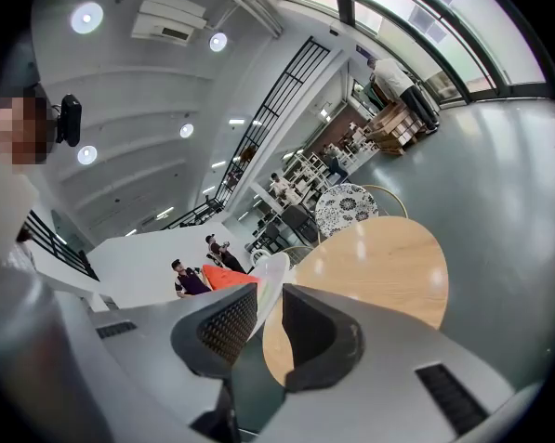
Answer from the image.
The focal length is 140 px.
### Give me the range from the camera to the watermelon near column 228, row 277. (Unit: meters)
About 0.136 meters.

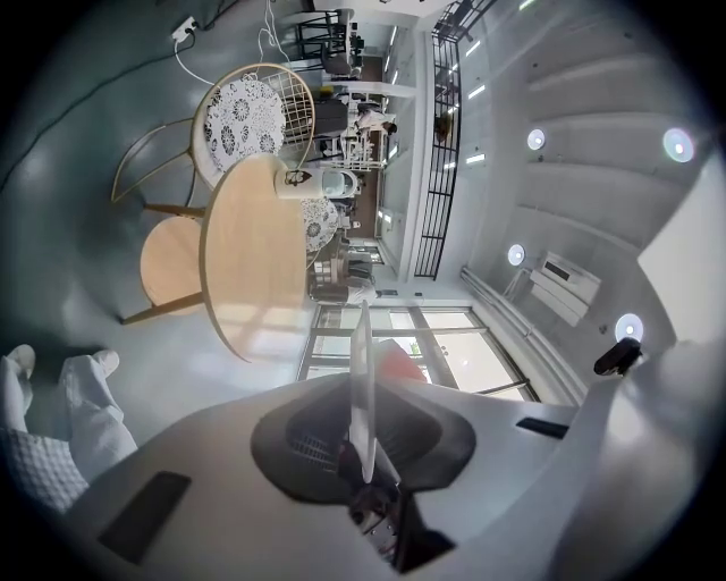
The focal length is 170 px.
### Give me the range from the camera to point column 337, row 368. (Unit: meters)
About 2.795 meters.

